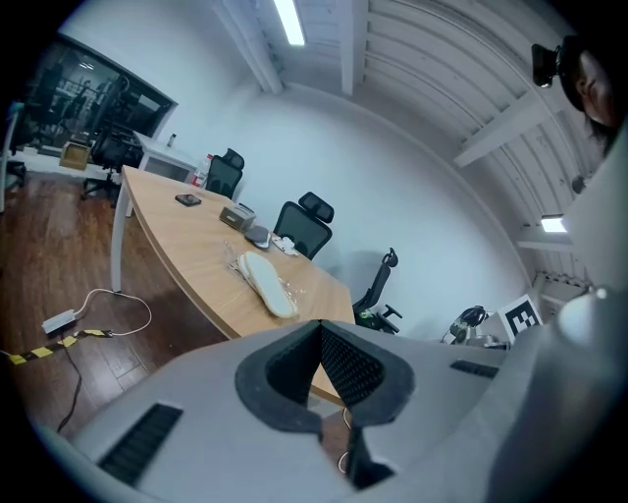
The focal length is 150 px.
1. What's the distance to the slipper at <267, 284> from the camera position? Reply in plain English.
Around 0.38 metres.
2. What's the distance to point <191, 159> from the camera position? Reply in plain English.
1.82 metres or so.
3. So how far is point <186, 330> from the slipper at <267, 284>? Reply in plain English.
Straight line: 0.87 metres.
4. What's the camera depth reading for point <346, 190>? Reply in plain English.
Its depth is about 1.72 metres.
